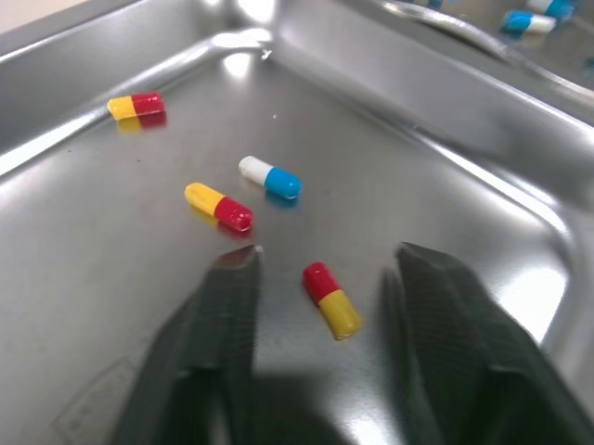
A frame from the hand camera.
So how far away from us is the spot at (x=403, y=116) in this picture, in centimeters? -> 14.1 cm
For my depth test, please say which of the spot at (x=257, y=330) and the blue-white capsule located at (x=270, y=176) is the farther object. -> the blue-white capsule located at (x=270, y=176)
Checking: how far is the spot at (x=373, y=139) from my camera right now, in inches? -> 5.4 in
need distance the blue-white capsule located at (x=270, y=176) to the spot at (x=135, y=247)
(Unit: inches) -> 1.8 in
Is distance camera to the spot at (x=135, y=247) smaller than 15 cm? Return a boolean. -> true
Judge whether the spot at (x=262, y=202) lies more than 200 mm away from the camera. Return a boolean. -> false
